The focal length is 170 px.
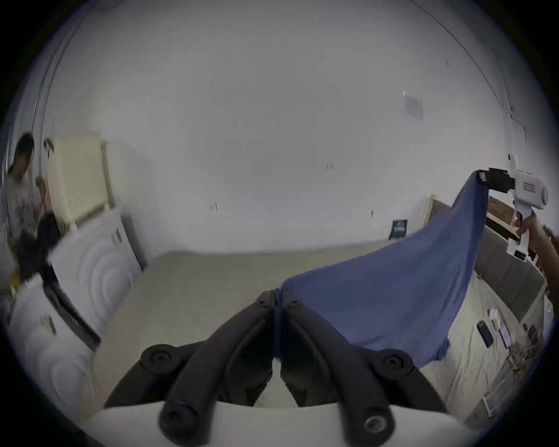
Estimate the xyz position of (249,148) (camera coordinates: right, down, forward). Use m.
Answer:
(-0.152, -0.375, 0.760)

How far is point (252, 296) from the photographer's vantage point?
2.004ft

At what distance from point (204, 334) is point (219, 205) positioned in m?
0.637

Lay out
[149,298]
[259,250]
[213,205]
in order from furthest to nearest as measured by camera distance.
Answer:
[259,250] > [213,205] > [149,298]

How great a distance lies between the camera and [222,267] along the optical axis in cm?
78.4

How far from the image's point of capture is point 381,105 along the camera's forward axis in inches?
27.53

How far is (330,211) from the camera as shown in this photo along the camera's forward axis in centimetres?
93.8

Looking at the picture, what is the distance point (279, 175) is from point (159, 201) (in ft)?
2.358

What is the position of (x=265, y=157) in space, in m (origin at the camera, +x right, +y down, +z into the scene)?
(-0.072, -0.338, 0.785)

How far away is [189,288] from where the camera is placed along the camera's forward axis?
2.043ft

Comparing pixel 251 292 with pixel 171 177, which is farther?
pixel 171 177

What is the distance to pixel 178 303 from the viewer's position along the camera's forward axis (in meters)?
0.540

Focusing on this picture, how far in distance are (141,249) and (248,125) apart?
1.090 meters

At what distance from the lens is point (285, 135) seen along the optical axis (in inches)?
29.60

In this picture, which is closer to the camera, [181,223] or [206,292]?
[206,292]

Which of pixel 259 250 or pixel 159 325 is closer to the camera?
pixel 159 325

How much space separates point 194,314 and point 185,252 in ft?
1.632

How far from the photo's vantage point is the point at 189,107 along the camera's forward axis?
628 mm

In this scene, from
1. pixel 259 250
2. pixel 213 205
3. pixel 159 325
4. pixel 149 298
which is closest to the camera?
pixel 159 325

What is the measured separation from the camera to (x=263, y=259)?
0.856 metres

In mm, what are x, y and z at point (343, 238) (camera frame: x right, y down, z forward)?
(411, 91, 1019)

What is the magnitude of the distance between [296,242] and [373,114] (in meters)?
0.915

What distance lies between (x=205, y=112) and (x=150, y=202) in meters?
0.613
